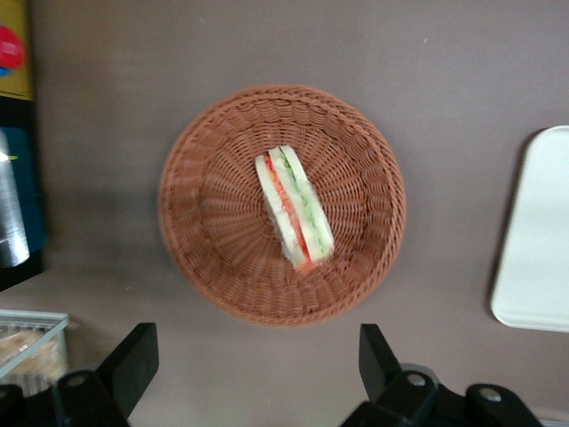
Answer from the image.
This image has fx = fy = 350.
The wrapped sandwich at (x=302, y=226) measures 5.2 cm across.
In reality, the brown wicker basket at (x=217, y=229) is 29.1 cm wide.
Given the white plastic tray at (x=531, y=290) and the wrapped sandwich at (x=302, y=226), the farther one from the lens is the white plastic tray.
